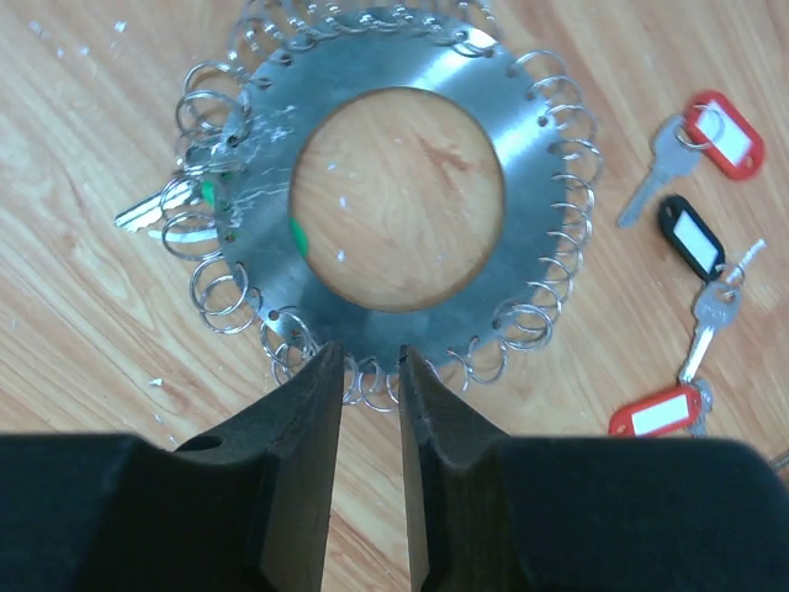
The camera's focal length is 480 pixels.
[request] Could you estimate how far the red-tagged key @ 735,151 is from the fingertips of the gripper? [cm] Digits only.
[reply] 19
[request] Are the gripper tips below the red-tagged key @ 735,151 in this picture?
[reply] yes
